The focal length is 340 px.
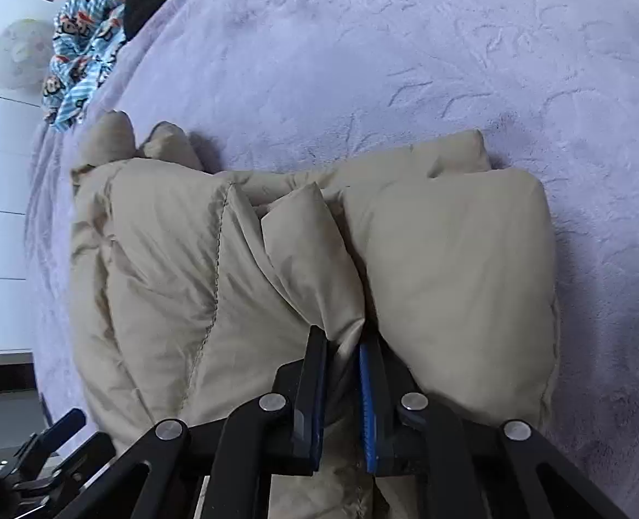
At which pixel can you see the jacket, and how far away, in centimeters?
(311, 252), 11.1 centimeters

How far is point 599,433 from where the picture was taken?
0.096 meters

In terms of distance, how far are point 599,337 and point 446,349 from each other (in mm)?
86

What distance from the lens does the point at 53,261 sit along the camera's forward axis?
2.010 ft

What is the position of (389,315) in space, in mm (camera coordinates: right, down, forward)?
(22, 18, 104)

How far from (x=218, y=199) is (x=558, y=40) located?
20.0 cm

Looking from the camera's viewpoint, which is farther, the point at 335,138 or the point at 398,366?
the point at 335,138

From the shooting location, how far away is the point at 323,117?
20.3 cm

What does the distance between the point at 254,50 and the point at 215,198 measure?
0.665ft

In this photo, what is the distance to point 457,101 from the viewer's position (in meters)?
0.154

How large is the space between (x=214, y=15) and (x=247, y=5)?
0.065 metres

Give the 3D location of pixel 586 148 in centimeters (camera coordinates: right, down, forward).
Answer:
(12.6, -5.3, 11.6)

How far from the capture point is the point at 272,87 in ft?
0.779

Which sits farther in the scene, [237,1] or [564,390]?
[237,1]

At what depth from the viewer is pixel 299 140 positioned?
21.6 centimetres

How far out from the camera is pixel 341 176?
0.156 meters

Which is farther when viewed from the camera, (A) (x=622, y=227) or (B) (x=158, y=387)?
(B) (x=158, y=387)

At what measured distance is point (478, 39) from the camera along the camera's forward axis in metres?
0.147
